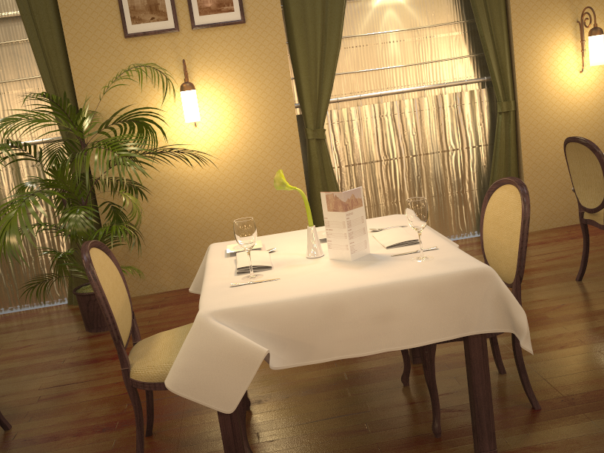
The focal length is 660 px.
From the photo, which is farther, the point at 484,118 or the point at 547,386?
the point at 484,118

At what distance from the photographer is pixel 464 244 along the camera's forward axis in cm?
549

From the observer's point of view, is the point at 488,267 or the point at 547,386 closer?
the point at 488,267

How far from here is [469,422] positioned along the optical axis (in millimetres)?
2721

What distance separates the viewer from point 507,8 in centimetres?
529

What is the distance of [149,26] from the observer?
4965mm

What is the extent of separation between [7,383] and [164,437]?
1.42 meters

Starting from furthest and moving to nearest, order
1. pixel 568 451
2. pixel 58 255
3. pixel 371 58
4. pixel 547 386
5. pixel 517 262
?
pixel 371 58 > pixel 58 255 > pixel 547 386 > pixel 517 262 > pixel 568 451

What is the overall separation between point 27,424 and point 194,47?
9.78ft

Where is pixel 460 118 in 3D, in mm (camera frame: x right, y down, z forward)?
(1346, -924, 5550)

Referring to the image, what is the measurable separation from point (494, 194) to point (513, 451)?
3.52 ft

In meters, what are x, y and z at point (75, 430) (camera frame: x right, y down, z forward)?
(-1.08, 0.97, 3.16)

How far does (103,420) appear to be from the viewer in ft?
10.6

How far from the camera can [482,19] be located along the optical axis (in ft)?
17.2

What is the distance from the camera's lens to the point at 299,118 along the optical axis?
5.41 metres

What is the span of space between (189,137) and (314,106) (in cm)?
102

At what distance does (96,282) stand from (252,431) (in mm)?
984

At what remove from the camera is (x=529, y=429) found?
2.60m

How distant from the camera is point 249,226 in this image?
2.45 metres

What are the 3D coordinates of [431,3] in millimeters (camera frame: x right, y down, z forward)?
(1078, -1852, 5391)

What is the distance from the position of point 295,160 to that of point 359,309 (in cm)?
317

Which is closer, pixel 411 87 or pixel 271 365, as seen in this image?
pixel 271 365

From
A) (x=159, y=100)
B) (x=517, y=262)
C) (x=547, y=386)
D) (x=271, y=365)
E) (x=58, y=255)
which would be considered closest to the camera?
(x=271, y=365)
